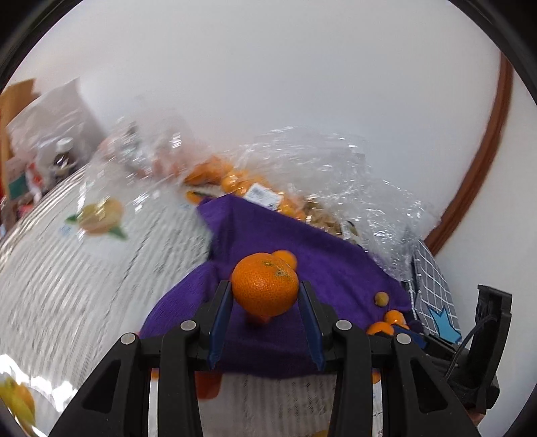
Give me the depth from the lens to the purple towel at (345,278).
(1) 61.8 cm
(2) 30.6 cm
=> 2
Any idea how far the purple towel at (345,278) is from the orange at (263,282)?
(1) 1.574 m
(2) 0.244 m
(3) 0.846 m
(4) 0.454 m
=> 2
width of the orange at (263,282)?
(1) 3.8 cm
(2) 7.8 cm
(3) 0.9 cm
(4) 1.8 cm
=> 1
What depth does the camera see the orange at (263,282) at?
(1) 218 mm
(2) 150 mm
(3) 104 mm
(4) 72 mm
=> 3
